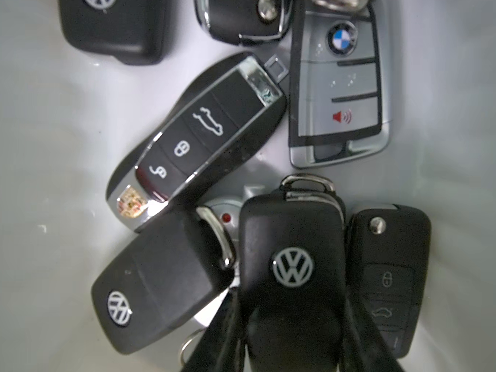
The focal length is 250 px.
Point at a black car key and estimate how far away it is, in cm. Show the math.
Pixel: (291, 276)
Edges: (240, 280), (344, 279)
Span in the image = √((344 − 240)² + (280 − 279)²) = 104 px
True span ≈ 3.5 cm
Distance = focal length × true span / span in the image = 250 × 3.5 / 104 = 8.4 cm
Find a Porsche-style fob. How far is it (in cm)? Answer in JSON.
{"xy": [197, 141], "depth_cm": 9.2}
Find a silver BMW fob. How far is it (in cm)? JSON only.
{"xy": [339, 87], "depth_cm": 9.8}
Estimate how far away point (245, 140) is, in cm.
9.7
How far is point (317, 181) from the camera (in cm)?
10.1
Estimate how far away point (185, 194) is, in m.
0.097
